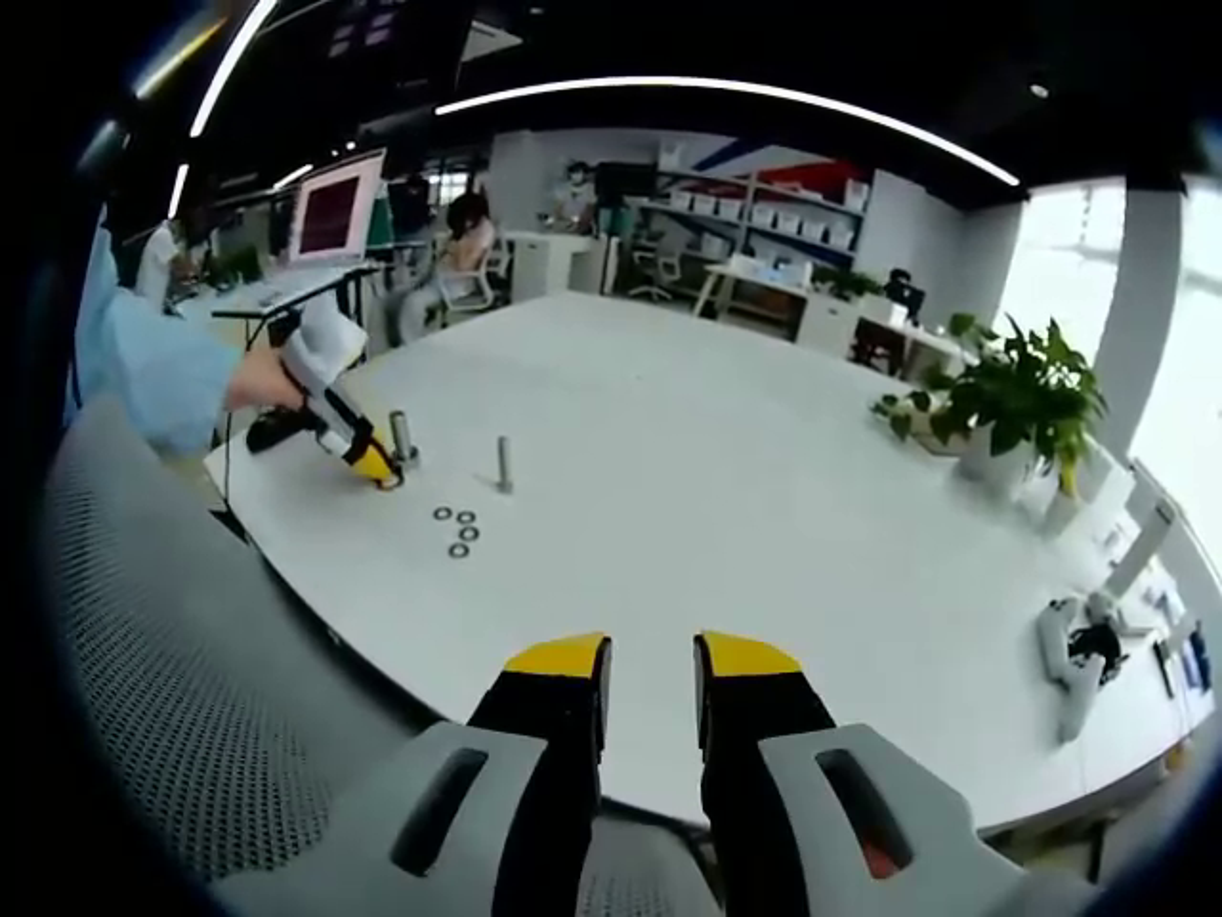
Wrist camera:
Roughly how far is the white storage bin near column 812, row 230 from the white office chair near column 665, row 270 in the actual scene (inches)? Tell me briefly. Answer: Straight line: 76.3 inches.
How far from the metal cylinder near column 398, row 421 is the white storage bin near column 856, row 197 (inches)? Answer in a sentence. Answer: They're about 209.9 inches apart.
